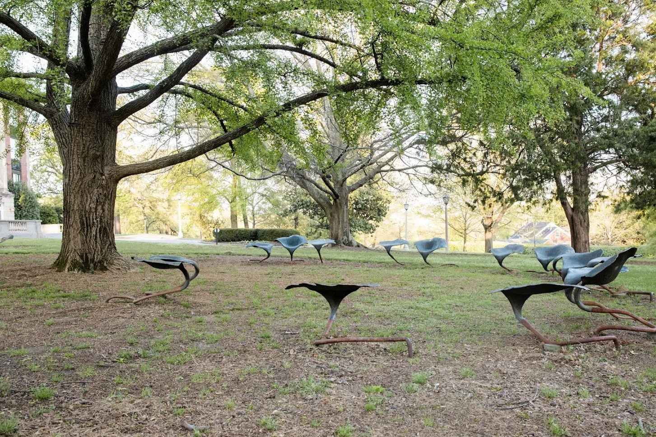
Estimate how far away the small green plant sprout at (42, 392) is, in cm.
321.1
